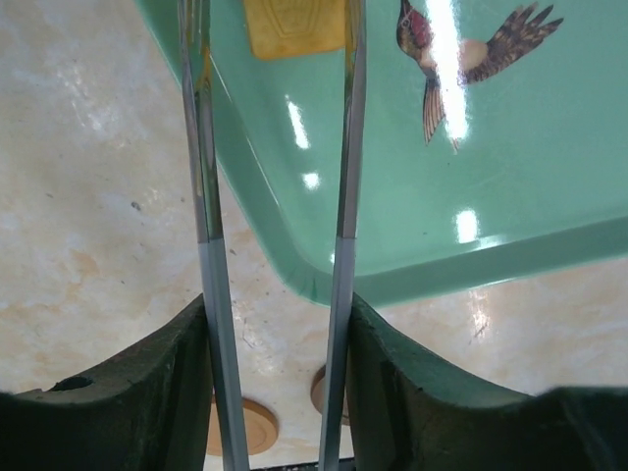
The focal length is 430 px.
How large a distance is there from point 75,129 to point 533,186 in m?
0.216

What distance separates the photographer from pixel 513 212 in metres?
0.215

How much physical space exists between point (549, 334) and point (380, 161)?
0.176 metres

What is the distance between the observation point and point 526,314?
0.267 metres

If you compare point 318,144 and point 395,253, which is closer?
point 318,144

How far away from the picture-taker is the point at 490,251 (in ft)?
0.751

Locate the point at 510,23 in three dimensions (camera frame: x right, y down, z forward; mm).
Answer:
(73, -79, 160)

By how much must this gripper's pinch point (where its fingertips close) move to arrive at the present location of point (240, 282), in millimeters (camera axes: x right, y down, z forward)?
(-32, 6, 100)

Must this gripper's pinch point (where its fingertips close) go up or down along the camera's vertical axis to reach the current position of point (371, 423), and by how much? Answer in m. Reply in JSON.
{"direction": "down", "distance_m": 0.020}

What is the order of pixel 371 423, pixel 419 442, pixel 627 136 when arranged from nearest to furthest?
pixel 419 442 < pixel 371 423 < pixel 627 136

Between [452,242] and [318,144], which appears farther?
[452,242]

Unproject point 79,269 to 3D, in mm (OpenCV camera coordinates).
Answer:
(-138, 20, 242)

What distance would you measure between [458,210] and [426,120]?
0.175ft

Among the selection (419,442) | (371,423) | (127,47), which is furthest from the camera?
(127,47)

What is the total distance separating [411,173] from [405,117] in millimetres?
28

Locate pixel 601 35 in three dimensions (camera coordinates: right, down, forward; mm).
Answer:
(108, -75, 164)

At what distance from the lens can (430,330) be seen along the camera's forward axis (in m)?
0.276

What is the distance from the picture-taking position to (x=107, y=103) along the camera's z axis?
0.181 m

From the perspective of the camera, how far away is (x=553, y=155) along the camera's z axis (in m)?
0.196

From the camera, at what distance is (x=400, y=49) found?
6.53 inches

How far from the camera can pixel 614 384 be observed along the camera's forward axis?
0.312 meters

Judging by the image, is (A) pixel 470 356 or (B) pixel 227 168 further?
(A) pixel 470 356

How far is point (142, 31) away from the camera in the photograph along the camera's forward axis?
0.164 m

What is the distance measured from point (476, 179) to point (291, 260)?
0.326 feet

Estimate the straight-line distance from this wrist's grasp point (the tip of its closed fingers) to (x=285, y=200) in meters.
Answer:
0.073

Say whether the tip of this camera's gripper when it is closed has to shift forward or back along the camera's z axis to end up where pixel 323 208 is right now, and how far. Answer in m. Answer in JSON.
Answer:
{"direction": "forward", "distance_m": 0.065}

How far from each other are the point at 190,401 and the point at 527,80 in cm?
17.1
